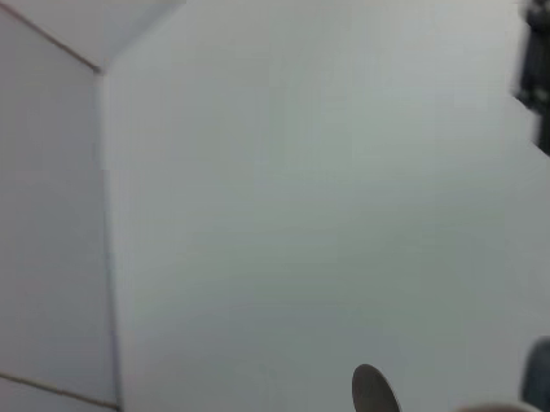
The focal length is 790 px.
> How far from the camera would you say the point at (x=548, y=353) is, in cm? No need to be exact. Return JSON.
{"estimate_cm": 34}
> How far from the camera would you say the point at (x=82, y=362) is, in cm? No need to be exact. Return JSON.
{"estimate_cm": 60}
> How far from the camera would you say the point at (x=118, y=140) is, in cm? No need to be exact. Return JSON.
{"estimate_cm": 78}
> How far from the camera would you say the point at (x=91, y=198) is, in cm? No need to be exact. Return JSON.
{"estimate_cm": 72}
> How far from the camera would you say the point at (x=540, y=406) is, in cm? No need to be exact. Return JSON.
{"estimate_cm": 33}
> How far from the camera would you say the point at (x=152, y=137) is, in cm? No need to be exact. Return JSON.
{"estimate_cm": 74}
